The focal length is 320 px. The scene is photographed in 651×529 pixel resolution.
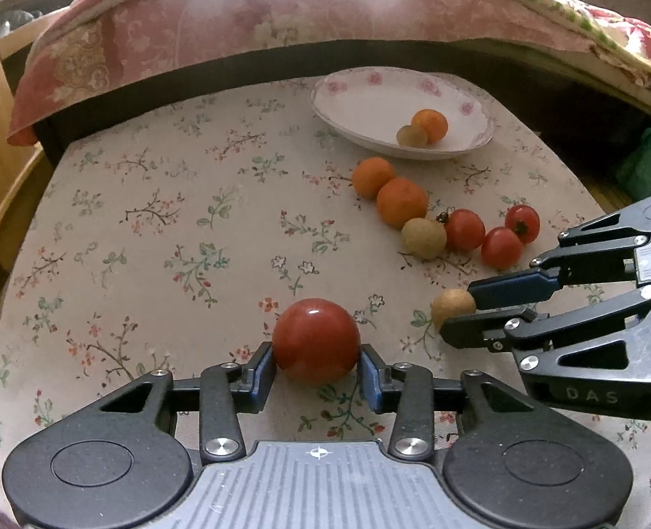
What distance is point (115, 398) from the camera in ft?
0.240

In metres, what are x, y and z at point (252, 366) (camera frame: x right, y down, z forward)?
(-0.028, 0.038, 0.115)

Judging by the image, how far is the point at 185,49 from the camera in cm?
29.5

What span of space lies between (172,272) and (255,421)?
0.113 m

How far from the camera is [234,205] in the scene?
236mm

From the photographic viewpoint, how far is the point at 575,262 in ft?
0.416

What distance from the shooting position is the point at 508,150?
295 mm

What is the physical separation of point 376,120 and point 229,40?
205 millimetres

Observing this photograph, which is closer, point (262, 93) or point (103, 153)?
point (103, 153)

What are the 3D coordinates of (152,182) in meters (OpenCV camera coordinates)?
(-0.156, -0.076, 0.254)

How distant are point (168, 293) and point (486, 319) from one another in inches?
7.26

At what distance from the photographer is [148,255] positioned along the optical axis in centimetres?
20.6

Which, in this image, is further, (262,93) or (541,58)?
(541,58)

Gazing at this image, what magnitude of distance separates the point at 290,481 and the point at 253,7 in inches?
16.79

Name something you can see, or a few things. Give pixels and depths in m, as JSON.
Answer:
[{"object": "pink cover", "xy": [242, 25], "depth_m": 0.296}, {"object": "large red tomato", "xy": [317, 339], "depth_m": 0.127}, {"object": "pale round fruit", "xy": [424, 238], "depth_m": 0.195}, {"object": "pale brown fruit", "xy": [411, 136], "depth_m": 0.254}, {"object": "white flowered plate", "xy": [341, 89], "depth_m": 0.317}]

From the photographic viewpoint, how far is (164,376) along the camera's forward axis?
0.091 meters

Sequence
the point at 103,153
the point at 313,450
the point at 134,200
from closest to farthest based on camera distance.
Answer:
the point at 313,450 < the point at 134,200 < the point at 103,153

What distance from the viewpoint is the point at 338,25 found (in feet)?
1.062
